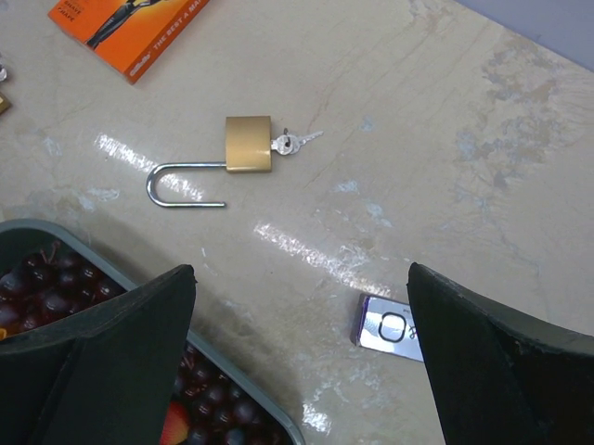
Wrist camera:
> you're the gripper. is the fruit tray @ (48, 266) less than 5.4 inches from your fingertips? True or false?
False
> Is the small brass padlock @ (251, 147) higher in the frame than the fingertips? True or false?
True.
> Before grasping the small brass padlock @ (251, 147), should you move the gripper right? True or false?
False
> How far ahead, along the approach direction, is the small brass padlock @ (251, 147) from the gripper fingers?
I'd say 0.211 metres.
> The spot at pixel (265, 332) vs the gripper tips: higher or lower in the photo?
In the photo, the spot at pixel (265, 332) appears lower than the gripper tips.
